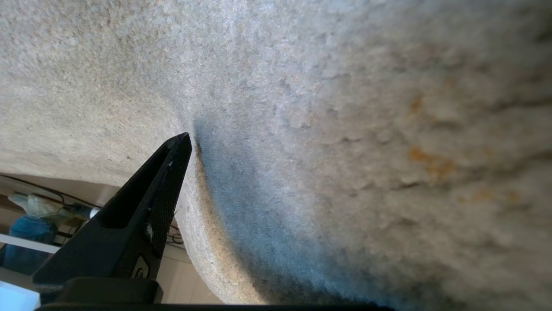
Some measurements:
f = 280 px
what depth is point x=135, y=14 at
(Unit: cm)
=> 10.1 centimeters
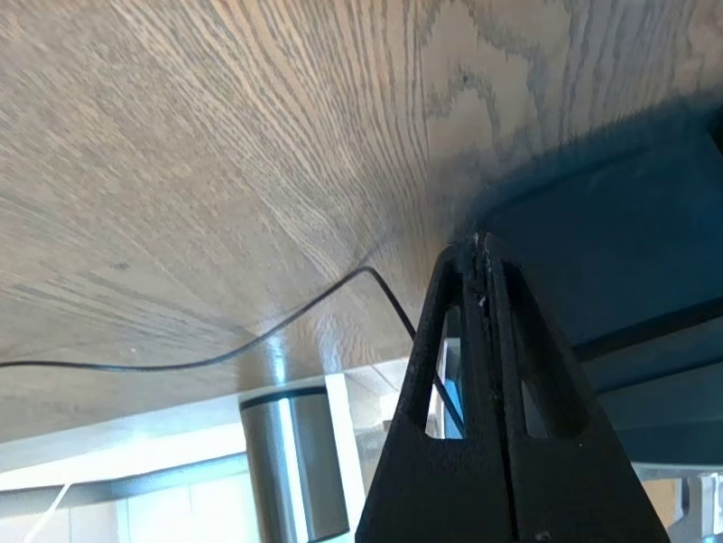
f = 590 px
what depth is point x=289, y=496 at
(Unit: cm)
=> 119.7 centimeters
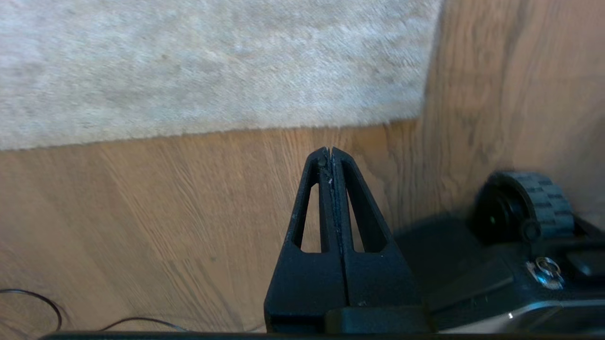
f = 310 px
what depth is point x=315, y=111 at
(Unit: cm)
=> 42.7 centimeters
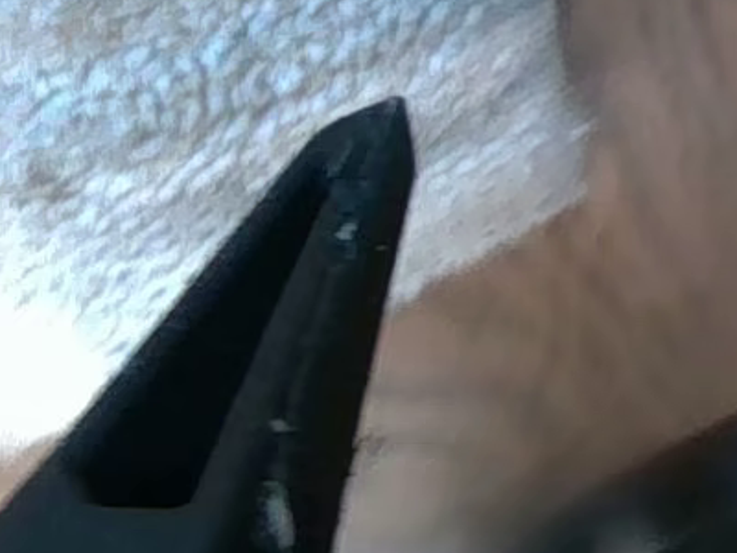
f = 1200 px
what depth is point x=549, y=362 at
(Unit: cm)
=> 35.5 centimeters
